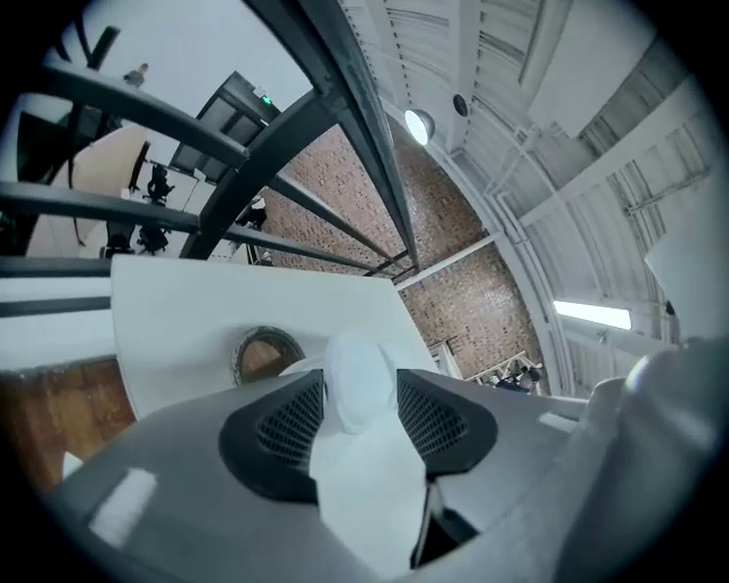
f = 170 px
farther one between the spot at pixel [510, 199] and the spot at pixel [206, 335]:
the spot at pixel [510, 199]
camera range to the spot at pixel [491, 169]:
2.10 meters
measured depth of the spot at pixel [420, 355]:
0.56 meters
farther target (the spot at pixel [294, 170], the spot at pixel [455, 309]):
the spot at pixel [294, 170]
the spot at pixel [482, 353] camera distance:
2.51 meters
